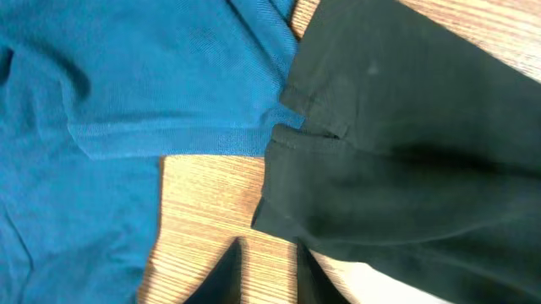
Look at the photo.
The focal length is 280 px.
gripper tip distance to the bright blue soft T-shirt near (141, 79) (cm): 14
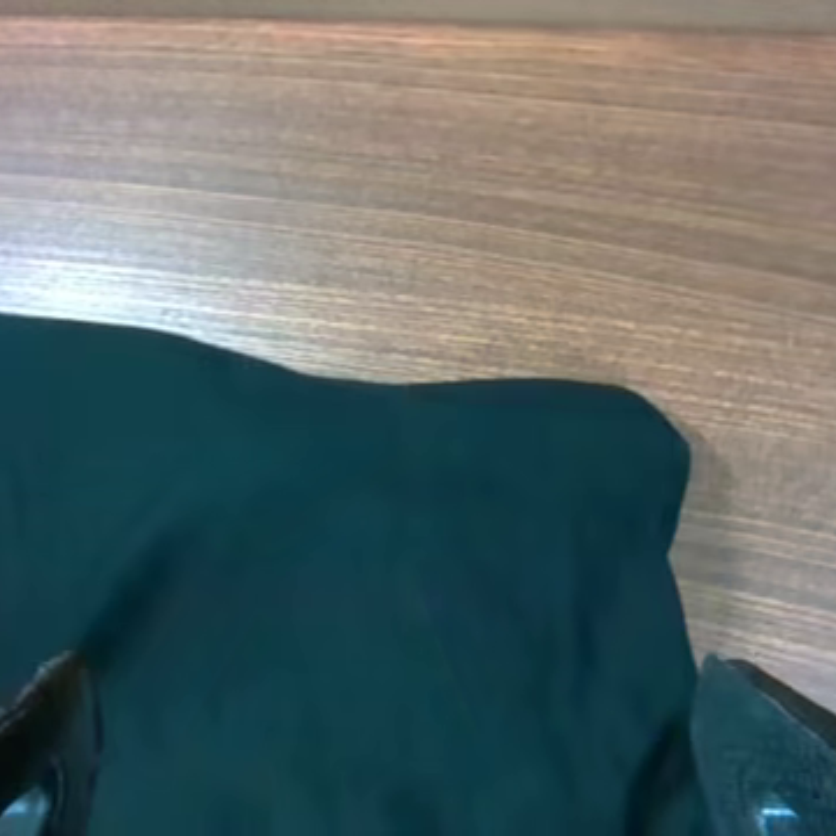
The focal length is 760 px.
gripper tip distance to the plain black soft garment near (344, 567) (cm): 20
